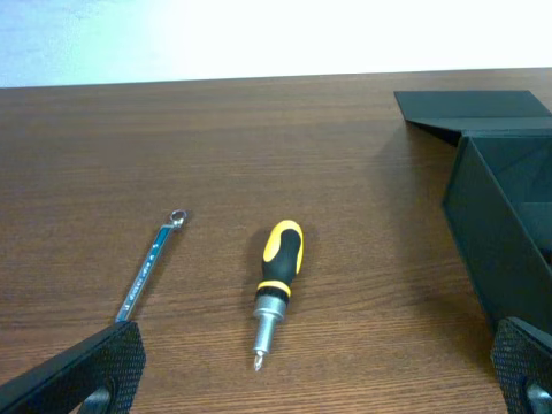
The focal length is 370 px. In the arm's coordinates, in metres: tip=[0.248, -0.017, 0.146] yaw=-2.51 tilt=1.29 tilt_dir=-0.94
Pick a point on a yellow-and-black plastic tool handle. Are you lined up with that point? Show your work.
Yellow-and-black plastic tool handle: at (282, 252)
Where the gripper would land if lowered straight down: below the image
Offset right in the image ≈ -0.028 m
Offset up in the image ≈ 0.138 m
Image right, in the arm's axes = (cos(yaw), sin(yaw)) = (cos(-2.51), sin(-2.51)) = (-0.807, -0.590)
Image up, in the arm's axes = (-sin(yaw), cos(yaw)) = (0.590, -0.807)
Move = offset right · image right + offset up · image up = -0.028 · (-0.807, -0.590) + 0.138 · (0.590, -0.807) = (0.104, -0.095) m
Target = tip + move = (0.248, -0.017) + (0.104, -0.095) = (0.352, -0.112) m
Distance to move = √(0.104² + (-0.095)²) = 0.141 m
Lined up (within 0.02 m)? 0.141 ≥ 0.02, so no
